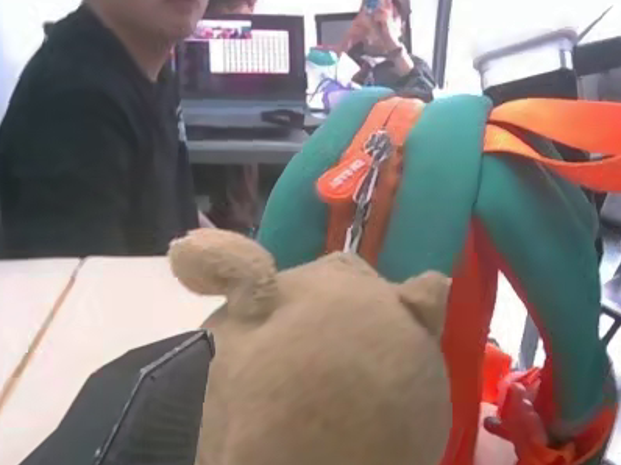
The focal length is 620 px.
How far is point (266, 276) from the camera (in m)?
0.150
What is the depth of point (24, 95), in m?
0.816
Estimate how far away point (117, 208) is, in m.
0.850
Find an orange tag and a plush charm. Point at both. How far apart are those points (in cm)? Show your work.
Orange tag: pixel (340, 181), depth: about 20.9 cm
Plush charm: pixel (361, 387), depth: about 14.3 cm
Offset across the image: about 6.1 cm
Depth offset = 20.9 - 14.3 = 6.6 cm
Straight-line distance = sqrt(offset across the image^2 + depth offset^2) = sqrt(6.1^2 + 6.6^2) = 9.0 cm
